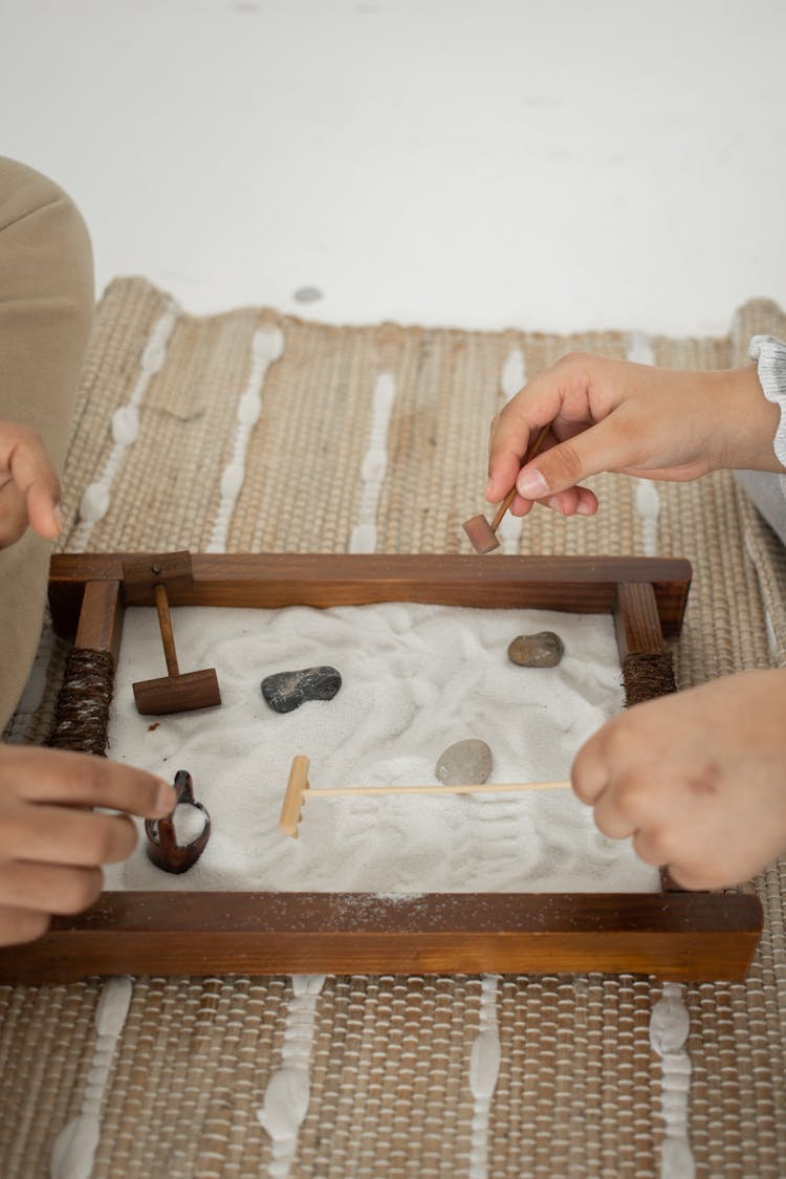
**Question:** I'd like the real length of the speckled stone at (300,688), please. Report lengths in cm. Leave out the unit.
**Answer:** 3

